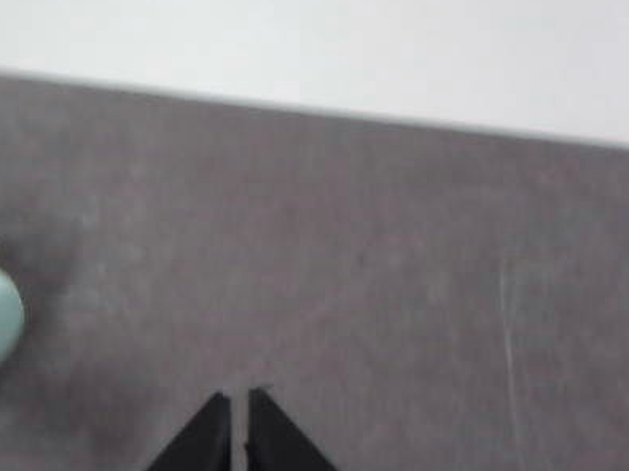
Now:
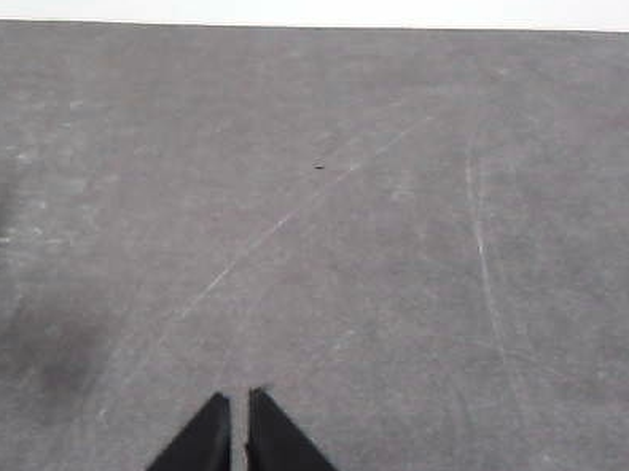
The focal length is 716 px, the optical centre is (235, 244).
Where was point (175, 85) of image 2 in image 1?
[230, 161]
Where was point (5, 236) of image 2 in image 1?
[66, 297]
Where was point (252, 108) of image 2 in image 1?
[300, 193]
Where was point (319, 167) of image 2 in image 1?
[360, 259]
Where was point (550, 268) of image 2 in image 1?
[574, 385]
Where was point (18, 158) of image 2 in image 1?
[81, 221]
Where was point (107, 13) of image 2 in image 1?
[172, 84]
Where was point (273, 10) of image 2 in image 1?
[327, 97]
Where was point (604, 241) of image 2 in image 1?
[628, 363]
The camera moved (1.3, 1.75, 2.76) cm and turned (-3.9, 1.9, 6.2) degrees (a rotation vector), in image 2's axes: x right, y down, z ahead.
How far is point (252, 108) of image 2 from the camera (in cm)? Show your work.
Same point in image 1: (300, 193)
Lens distortion: small
Corrected for the turn = (300, 193) rotated by (3.9, -1.9, -6.2) degrees = (268, 138)
Shift in y = 138 - 108 = 30 px
Pixels from centre = 138 - 244 = -106 px
Depth = (focal length * move down - pixels from centre * move ahead) / shift = (716 * 1.75 - (-106) * 2.76) / 30 = (1253 - (-292.56)) / 30 = 1545.56 / 30 = 51.5 cm
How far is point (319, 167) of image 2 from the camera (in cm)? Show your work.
Same point in image 1: (360, 259)
Lens distortion: small
Corrected for the turn = (360, 259) rotated by (3.9, -1.9, -6.2) degrees = (334, 198)
Shift in y = 198 - 167 = 31 px
Pixels from centre = 198 - 244 = -46 px
Depth = (focal length * move down - pixels from centre * move ahead) / shift = (716 * 1.75 - (-46) * 2.76) / 31 = (1253 - (-126.96)) / 31 = 1379.96 / 31 = 44.5 cm
